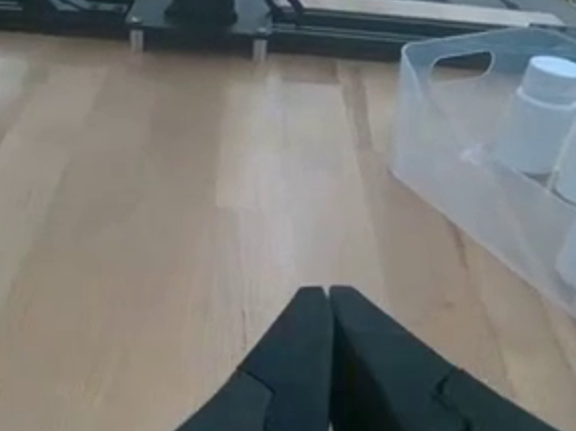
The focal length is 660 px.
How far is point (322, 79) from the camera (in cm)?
55.7
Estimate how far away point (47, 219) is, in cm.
36.7
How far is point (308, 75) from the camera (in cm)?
56.2
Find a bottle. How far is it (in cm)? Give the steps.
Location: (536, 123)
Edge pixels: (512, 103), (570, 126)
Size in pixels = sqrt((570 - 512)^2 + (126 - 103)^2) = 62 px
Actual size: about 3.8 cm
Distance from the camera = focal length * actual size / size in pixels = 660 * 3.8 / 62 = 40.5 cm
